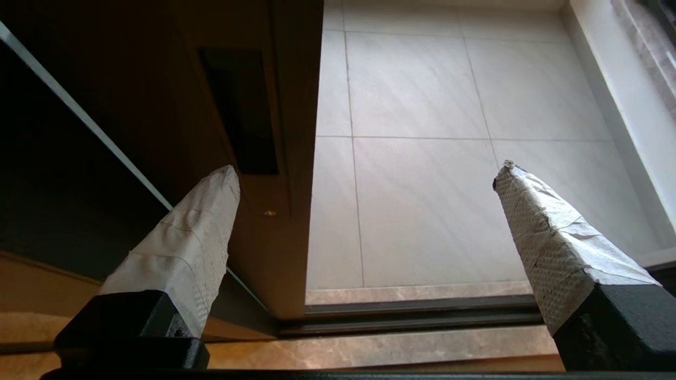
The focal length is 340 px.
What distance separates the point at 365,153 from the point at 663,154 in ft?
3.765

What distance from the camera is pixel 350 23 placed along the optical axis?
1.602 m

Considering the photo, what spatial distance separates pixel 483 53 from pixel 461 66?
15.6 cm

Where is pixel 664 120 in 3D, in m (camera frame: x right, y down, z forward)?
(1.257, -0.299, 1.295)

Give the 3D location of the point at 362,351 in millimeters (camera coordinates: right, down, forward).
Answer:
(77, 468, 1042)

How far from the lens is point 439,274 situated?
1.201 meters

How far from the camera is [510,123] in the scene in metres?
1.484

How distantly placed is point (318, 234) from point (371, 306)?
30.3 cm

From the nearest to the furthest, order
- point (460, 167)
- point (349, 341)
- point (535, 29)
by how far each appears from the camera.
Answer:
1. point (349, 341)
2. point (460, 167)
3. point (535, 29)

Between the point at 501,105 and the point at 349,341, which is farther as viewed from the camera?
the point at 501,105

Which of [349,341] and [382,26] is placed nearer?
[349,341]

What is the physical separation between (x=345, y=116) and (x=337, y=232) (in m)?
0.495

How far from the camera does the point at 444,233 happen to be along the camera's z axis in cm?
126.1

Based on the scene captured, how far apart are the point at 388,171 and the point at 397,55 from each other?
0.601 m

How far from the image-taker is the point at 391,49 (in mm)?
1570

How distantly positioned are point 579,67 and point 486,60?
0.482 meters

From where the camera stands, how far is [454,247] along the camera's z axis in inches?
49.01

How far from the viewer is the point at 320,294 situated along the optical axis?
113.3 cm

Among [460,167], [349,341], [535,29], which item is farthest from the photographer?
[535,29]

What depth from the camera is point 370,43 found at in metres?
1.572

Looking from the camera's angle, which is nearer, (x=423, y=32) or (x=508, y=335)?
(x=508, y=335)

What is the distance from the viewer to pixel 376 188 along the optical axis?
1.305m

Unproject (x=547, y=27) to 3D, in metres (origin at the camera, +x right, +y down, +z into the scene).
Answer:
(1.085, -0.880, 1.739)
